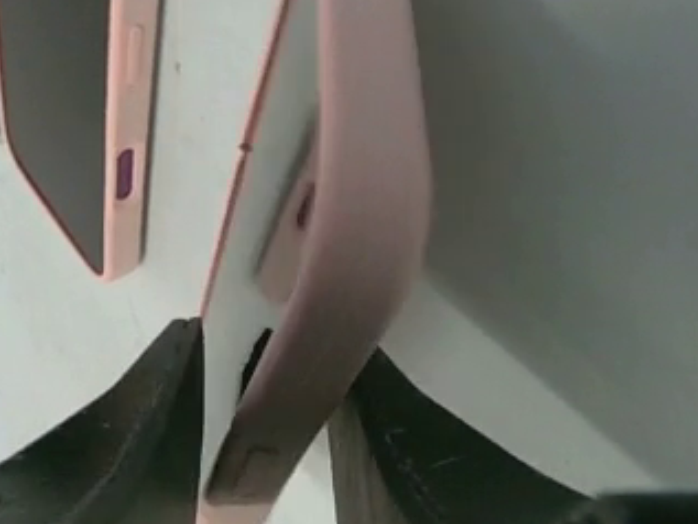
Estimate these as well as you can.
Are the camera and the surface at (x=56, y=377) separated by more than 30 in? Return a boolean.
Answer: false
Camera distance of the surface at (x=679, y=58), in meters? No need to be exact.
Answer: 0.11 m
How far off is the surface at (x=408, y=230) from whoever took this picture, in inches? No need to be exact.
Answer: 4 in
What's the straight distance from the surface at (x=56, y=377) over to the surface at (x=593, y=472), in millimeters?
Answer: 314 mm
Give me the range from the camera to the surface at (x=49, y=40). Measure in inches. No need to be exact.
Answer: 9 in
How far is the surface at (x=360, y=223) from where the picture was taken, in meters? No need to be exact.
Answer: 0.09 m
